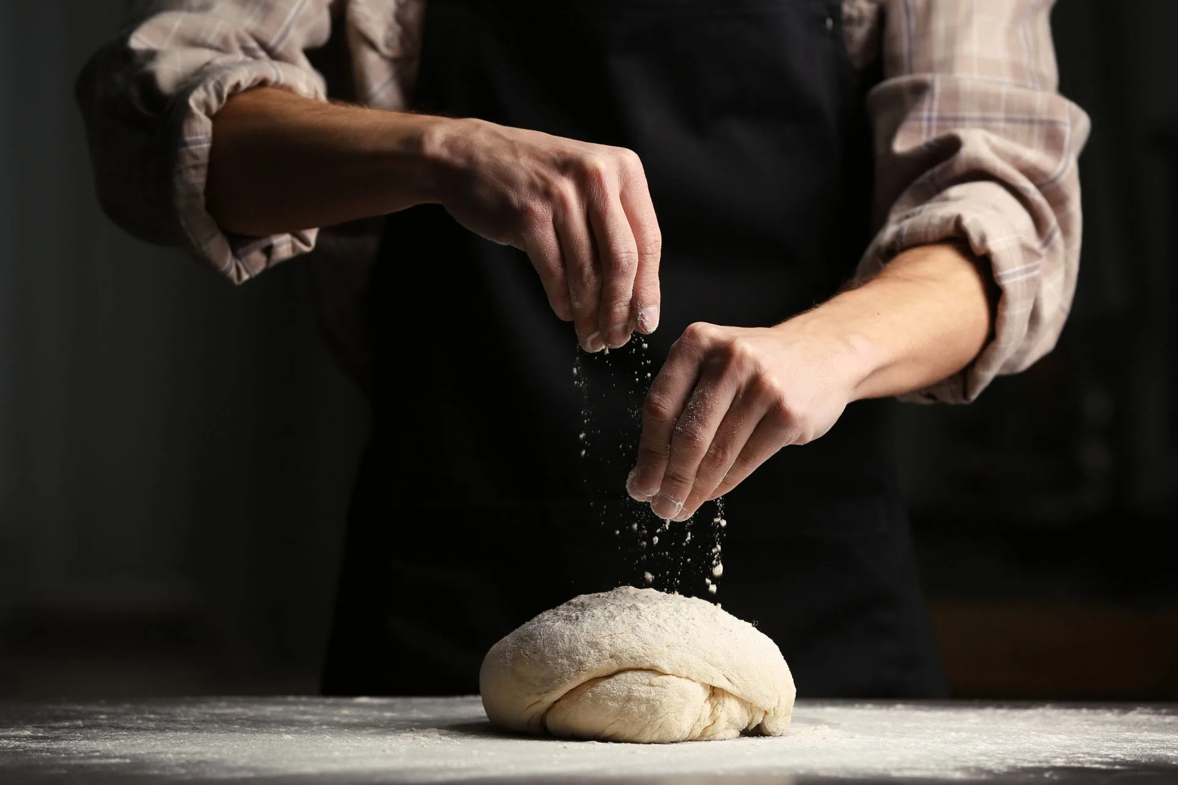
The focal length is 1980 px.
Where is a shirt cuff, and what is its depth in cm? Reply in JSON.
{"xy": [197, 166], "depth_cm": 118.2}
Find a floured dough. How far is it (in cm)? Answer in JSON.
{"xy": [637, 671], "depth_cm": 100.5}
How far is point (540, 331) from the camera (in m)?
1.238
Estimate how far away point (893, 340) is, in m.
1.098
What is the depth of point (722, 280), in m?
1.252
